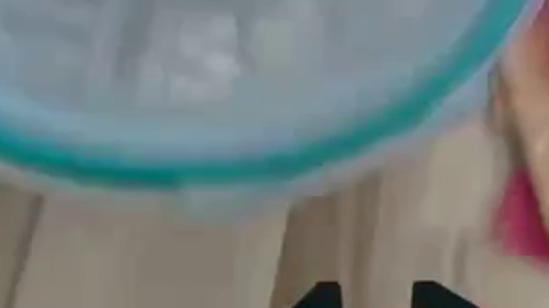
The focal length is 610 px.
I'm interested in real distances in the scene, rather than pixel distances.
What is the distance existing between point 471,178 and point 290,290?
71 mm

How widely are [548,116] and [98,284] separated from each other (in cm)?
14.4

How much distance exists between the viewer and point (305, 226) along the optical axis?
183 mm

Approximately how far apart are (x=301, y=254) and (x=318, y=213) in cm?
1.4

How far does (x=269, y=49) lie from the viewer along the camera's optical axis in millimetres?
194

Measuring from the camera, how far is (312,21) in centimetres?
19.8

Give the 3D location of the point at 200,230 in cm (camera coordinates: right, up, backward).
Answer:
(-2.1, -2.3, -17.8)

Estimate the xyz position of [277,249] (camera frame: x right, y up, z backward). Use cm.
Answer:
(0.1, -2.9, -18.0)

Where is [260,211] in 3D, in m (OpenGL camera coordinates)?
(-0.004, -0.018, -0.182)

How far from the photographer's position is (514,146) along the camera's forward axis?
18.9 centimetres

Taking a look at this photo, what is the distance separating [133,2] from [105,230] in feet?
0.23

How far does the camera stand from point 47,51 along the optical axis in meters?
0.18

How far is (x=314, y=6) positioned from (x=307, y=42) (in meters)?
0.01

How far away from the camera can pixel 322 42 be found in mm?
195

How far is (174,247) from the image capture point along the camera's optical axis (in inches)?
6.89

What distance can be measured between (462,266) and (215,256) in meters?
0.08

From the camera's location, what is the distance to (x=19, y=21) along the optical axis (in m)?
0.18

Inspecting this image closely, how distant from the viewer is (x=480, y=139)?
20.0cm
